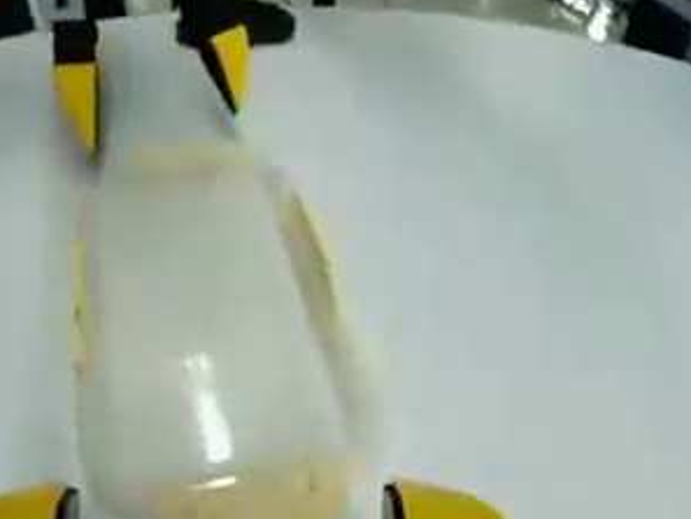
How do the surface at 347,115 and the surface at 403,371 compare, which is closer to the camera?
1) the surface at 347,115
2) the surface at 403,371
2) the surface at 403,371
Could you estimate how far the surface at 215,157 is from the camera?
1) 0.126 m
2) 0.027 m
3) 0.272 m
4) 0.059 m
3) 0.272 m
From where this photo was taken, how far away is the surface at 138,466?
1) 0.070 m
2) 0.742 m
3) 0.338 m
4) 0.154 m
4) 0.154 m
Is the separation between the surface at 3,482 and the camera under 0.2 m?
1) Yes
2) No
1) Yes
